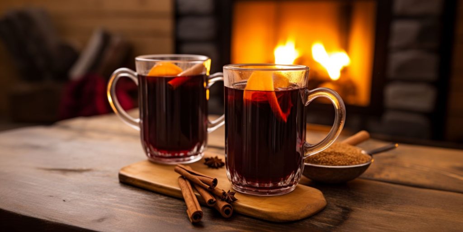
The orange peel garnish at pixel (268,89) — how wide is it in reality? Measure in centimetres. 4.5
Quick check: width of the glass mug at pixel (271,126)? Measure in centimetres. 11.1
Any idea how wide the cinnamon stick at pixel (190,200) is? Measure in centimetres. 1.2
